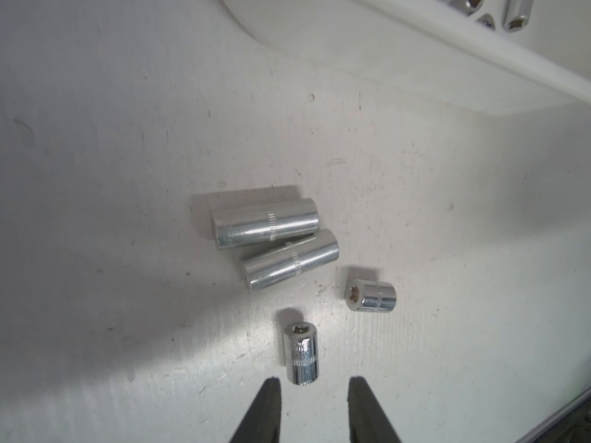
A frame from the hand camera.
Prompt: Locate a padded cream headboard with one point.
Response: Not in this picture.

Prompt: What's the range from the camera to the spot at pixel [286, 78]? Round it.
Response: 5 in.

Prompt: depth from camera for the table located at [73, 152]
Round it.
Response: 4 in.

